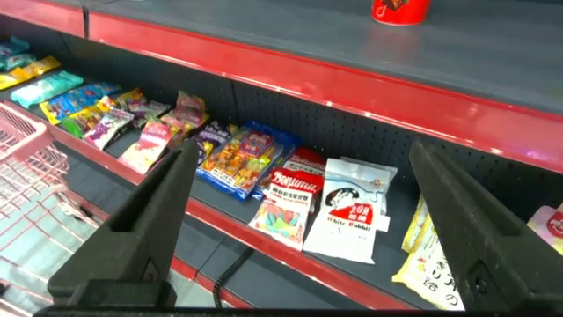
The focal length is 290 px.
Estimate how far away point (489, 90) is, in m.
0.24
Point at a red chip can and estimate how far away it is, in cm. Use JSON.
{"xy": [401, 13], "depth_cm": 33.4}
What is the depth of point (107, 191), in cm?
121.4
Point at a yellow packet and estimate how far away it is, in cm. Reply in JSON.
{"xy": [415, 227], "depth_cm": 59.8}
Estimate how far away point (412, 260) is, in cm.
54.3
